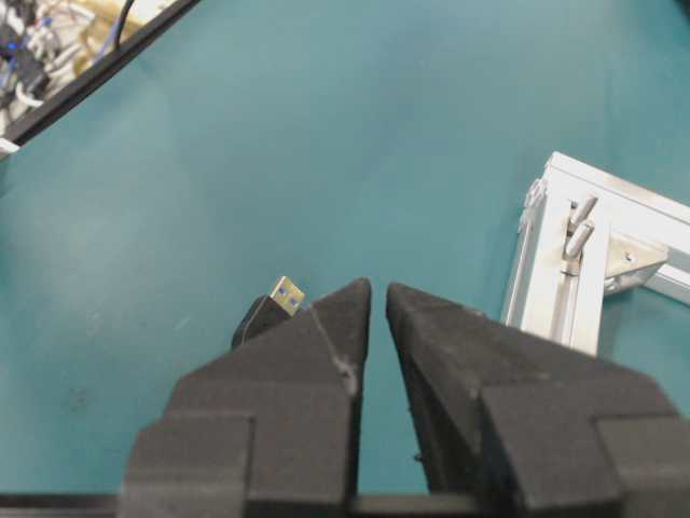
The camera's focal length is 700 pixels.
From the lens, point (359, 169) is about 13 in away.
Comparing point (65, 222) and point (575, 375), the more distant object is point (65, 222).
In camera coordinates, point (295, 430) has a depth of 3 in.
